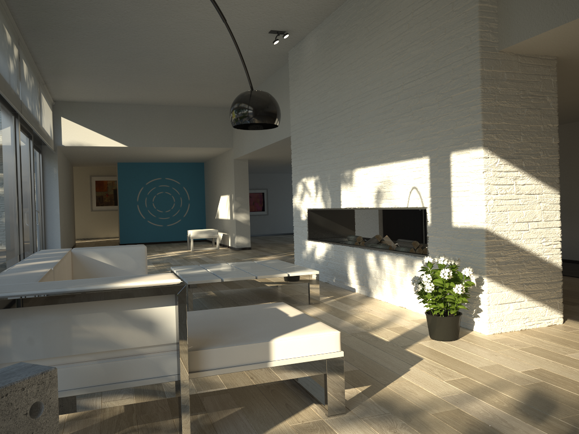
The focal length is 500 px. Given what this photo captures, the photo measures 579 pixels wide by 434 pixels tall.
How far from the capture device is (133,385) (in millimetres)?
1906

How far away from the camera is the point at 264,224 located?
15.7 metres

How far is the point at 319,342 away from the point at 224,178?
9684mm

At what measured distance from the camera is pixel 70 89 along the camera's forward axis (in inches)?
340

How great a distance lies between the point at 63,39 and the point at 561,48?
17.9 feet

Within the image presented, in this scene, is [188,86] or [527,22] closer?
[527,22]

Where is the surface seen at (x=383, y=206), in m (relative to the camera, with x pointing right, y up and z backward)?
(0.87, 0.04, -4.66)

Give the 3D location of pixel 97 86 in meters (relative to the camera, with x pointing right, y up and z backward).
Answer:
(-3.27, 2.11, -8.53)

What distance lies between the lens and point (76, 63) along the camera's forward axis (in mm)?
7162

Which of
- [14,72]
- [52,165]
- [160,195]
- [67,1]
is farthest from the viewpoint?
[160,195]

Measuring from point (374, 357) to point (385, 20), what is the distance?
3.03 meters

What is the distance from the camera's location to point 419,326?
3.72 meters

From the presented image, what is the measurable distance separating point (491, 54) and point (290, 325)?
2393 millimetres

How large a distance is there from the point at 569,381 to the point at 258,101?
6.99 ft

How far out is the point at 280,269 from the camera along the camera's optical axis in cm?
493

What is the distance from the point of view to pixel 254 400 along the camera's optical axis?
2.40m

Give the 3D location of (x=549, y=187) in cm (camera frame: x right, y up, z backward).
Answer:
(188, 16, -363)

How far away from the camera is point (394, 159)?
4.46 meters

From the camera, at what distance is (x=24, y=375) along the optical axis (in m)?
1.40

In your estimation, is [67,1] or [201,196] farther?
[201,196]

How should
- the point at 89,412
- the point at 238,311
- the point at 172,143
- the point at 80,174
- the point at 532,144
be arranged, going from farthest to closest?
1. the point at 80,174
2. the point at 172,143
3. the point at 532,144
4. the point at 238,311
5. the point at 89,412

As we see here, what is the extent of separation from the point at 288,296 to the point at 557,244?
2.54 meters
